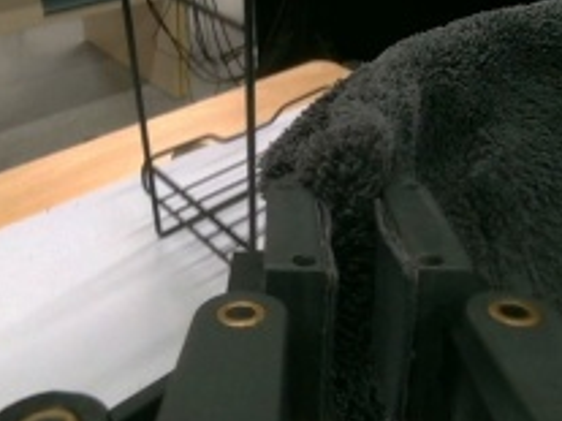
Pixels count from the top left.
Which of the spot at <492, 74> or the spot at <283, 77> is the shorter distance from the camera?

the spot at <492, 74>

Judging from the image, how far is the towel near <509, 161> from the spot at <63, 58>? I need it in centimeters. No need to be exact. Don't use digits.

two hundred nine centimetres

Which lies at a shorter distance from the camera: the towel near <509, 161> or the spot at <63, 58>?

the towel near <509, 161>

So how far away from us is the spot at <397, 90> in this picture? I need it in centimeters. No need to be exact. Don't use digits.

twelve centimetres

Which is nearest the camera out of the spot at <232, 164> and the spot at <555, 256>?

the spot at <555, 256>

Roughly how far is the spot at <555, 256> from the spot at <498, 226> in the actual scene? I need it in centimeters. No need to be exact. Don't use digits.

two centimetres

